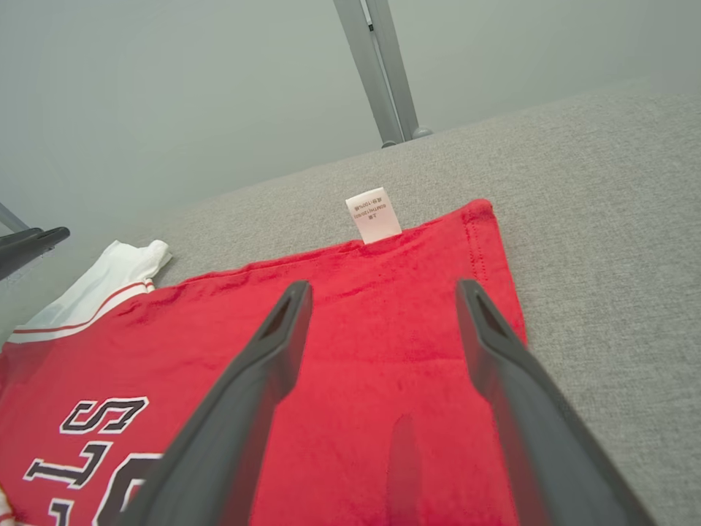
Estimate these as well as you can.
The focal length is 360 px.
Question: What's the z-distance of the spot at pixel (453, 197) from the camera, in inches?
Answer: 10.0 in

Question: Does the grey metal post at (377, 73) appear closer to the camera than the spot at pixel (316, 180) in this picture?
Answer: no

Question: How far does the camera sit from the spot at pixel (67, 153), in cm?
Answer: 73.8 cm

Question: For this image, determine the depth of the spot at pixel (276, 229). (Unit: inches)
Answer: 12.2 in

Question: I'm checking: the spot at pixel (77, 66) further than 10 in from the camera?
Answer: yes

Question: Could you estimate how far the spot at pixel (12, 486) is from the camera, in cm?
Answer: 21.4 cm

